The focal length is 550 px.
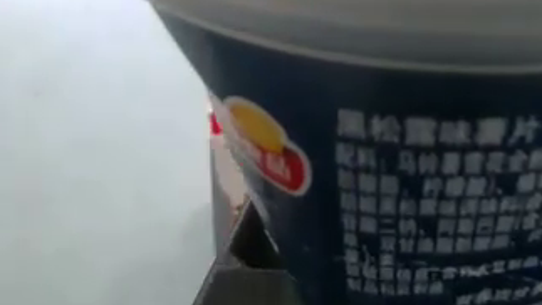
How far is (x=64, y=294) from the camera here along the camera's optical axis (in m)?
0.417

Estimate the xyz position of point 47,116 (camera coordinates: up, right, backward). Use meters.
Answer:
(0.030, -0.181, -0.490)

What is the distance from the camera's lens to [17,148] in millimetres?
473

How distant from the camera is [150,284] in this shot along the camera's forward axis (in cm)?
41.7

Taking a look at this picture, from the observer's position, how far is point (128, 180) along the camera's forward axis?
45.7 cm

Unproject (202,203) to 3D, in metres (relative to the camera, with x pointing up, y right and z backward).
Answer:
(-0.040, -0.051, -0.444)

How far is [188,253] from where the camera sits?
1.396 ft

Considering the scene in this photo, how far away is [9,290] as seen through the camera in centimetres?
41.9

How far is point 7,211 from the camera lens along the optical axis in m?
0.446

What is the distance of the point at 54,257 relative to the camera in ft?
1.409

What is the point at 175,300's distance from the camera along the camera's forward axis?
0.410 m
